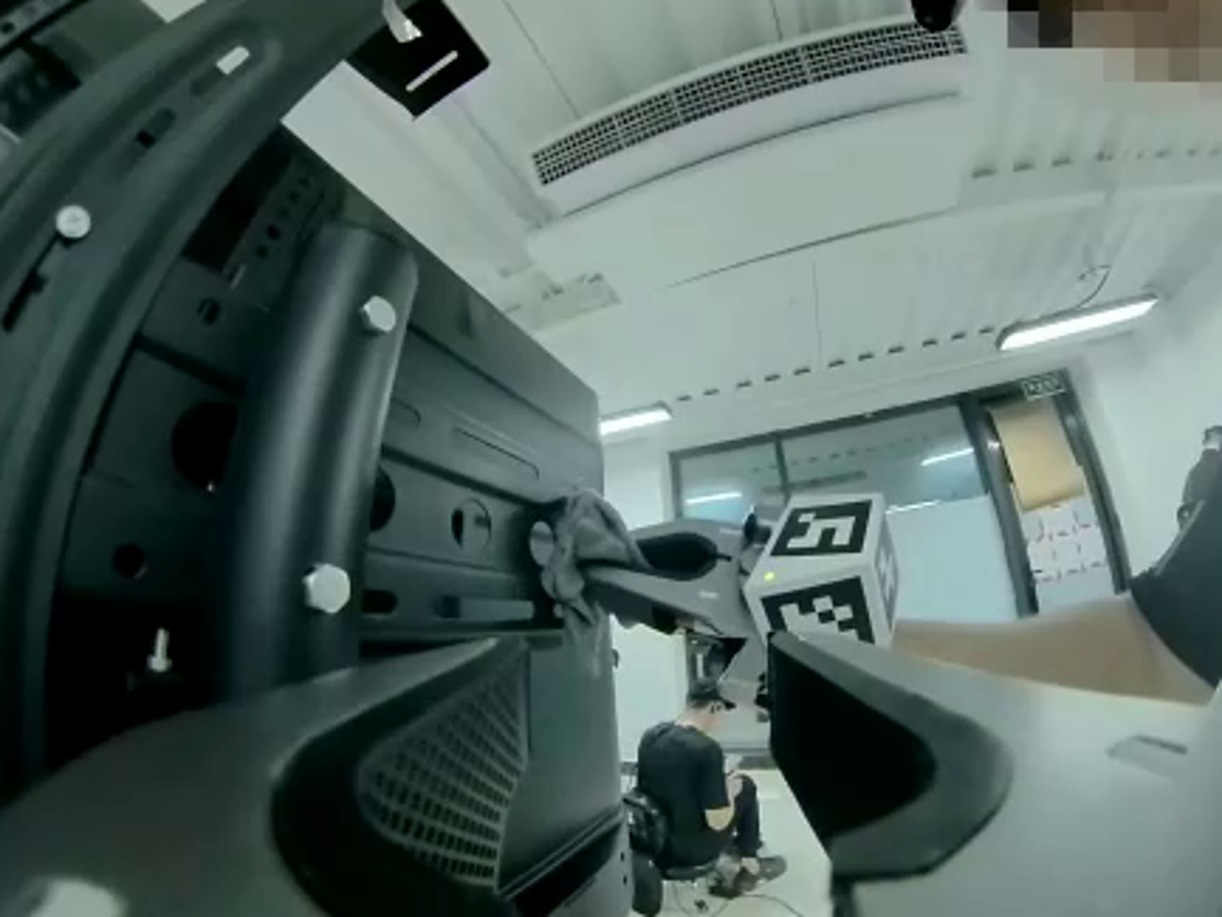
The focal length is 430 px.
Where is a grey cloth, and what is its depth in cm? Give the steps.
Location: (585, 531)
Edge pixels: (551, 596), (620, 519)
Size in pixels = √((620 − 551)² + (596 − 519)²) = 103 px
Physical size ≈ 7.1 cm
Distance from the camera = focal length × physical size ÷ size in pixels = 430 × 7.1 ÷ 103 = 29.6 cm
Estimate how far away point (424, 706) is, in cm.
5.5
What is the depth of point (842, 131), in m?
1.086
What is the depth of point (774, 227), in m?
1.481
